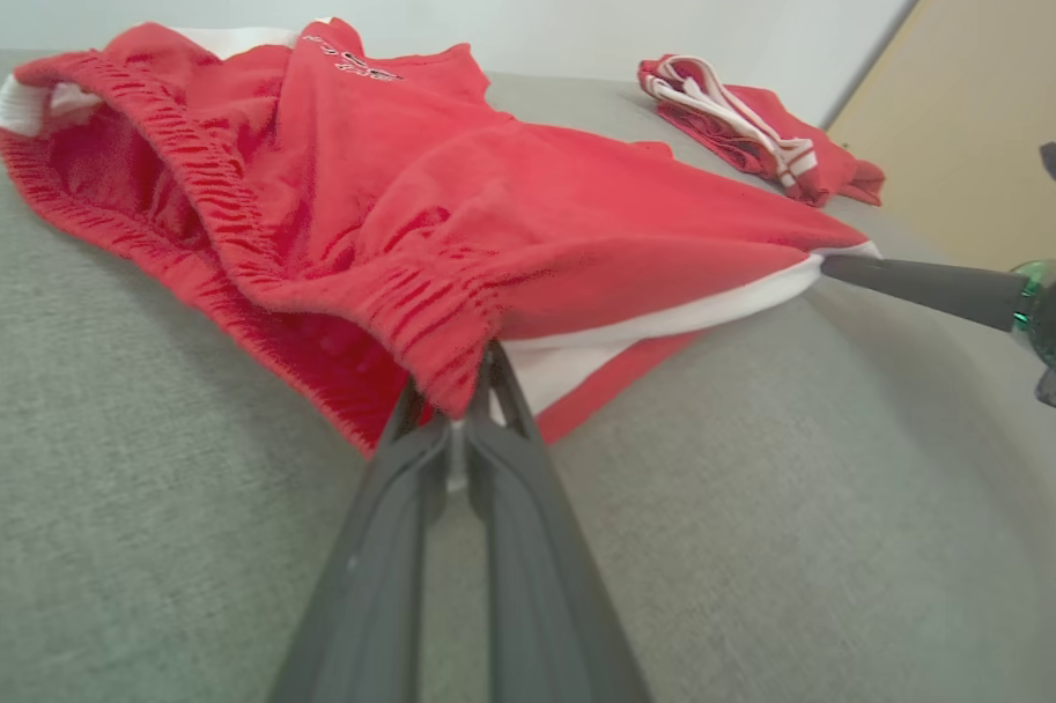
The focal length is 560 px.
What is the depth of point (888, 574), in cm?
19.9
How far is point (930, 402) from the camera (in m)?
0.292
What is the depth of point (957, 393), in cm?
31.0
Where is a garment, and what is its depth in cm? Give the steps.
Position in the image: (733, 117)
Endpoints: (652, 60), (854, 198)
Size in pixels = sqrt((854 - 652)**2 + (198 - 60)**2) = 245 px
Real size ~ 20.7 cm
Distance = focal length * real size / size in pixels = 560 * 20.7 / 245 = 47.3 cm
